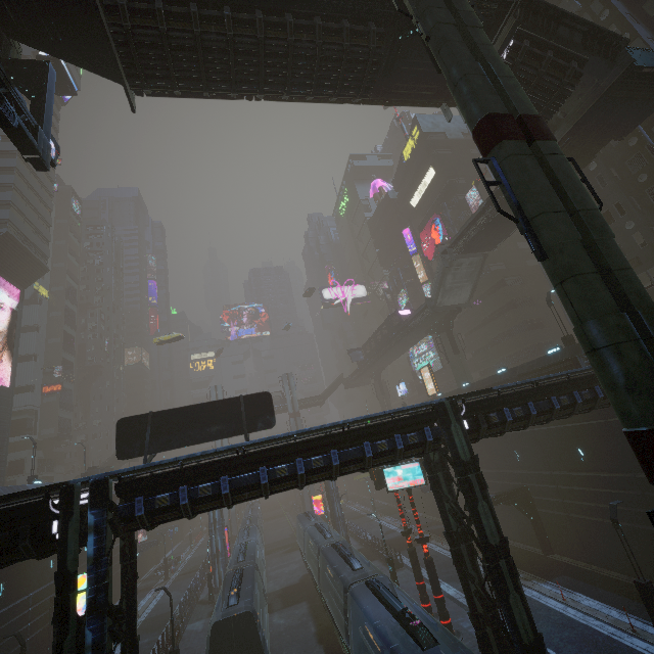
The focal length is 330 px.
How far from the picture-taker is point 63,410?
64250 mm

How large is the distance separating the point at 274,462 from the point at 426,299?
30.1 meters

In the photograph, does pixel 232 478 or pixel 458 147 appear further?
pixel 458 147

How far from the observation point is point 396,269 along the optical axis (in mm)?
62094

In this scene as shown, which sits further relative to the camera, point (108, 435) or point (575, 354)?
point (108, 435)

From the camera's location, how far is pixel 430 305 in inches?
1480

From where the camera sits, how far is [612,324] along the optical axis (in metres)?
7.34

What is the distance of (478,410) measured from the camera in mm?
14242

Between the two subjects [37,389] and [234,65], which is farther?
[37,389]

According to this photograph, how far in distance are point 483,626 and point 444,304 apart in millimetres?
29394

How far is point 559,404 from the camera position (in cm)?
1514

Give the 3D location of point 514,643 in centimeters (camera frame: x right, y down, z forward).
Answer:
(648, 1093, 1130)

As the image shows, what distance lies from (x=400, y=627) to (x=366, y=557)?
23065 mm

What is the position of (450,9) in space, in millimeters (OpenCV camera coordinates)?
(4516, -11636, 11992)

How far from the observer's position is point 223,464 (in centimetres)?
1141

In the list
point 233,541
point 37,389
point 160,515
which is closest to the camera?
point 160,515

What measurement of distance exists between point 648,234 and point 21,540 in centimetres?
3910

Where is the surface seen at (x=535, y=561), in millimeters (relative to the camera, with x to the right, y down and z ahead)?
(15767, 17694, 24672)

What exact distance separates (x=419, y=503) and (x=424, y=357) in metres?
23.8

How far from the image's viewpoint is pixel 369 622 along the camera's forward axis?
581 inches

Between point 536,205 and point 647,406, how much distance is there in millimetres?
5202

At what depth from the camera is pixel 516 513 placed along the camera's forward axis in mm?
28375

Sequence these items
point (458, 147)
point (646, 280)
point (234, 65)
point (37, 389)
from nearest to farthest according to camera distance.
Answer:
point (234, 65), point (646, 280), point (458, 147), point (37, 389)
